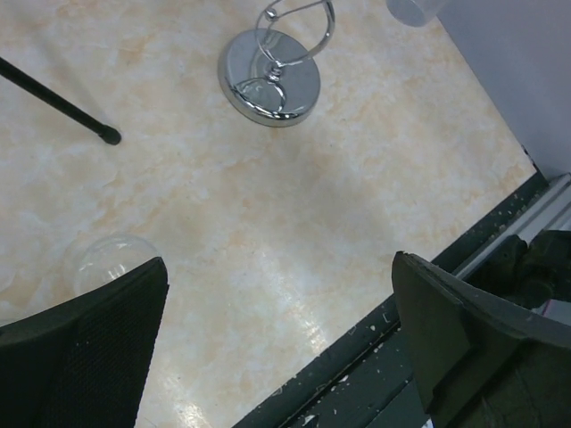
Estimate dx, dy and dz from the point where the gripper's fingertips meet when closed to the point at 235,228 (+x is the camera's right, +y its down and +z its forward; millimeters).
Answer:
(-62, -1, 330)

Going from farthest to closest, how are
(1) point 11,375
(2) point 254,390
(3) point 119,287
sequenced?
(2) point 254,390 > (3) point 119,287 > (1) point 11,375

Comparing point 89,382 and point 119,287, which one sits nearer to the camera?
point 89,382

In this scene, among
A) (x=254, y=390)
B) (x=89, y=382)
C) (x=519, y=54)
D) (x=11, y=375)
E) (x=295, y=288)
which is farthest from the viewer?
(x=519, y=54)

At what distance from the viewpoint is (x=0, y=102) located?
42.1 centimetres

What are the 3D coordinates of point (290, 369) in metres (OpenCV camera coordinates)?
(0.006, 0.186, 0.460)

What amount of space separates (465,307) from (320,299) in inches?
16.23

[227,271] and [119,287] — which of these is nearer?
[119,287]

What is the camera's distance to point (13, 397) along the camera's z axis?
6.3 cm

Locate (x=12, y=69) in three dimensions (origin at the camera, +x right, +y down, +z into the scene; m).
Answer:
(-0.230, -0.122, 0.322)

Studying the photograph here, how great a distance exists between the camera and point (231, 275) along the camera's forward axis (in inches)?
18.21

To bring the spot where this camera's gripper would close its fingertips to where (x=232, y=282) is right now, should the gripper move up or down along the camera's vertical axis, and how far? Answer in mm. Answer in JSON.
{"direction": "down", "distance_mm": 62}

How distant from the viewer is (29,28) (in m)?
0.45

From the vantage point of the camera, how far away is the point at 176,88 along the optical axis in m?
0.50

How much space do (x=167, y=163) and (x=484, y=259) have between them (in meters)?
0.48

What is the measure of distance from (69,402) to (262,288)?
1.303ft

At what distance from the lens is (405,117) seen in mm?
624

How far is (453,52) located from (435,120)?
164mm

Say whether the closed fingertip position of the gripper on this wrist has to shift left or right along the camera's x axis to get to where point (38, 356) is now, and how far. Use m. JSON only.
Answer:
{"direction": "left", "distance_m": 0.045}

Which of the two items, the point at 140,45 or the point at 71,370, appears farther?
the point at 140,45

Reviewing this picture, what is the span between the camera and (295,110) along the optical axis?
0.53 metres

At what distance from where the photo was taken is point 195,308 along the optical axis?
1.442ft

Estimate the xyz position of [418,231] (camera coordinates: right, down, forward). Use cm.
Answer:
(19.9, 2.6, 57.6)

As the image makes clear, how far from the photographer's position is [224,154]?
1.633ft

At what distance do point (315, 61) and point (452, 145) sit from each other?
0.27 metres

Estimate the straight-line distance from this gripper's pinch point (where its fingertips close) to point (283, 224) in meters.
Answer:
0.35

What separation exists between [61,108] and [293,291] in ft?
1.06
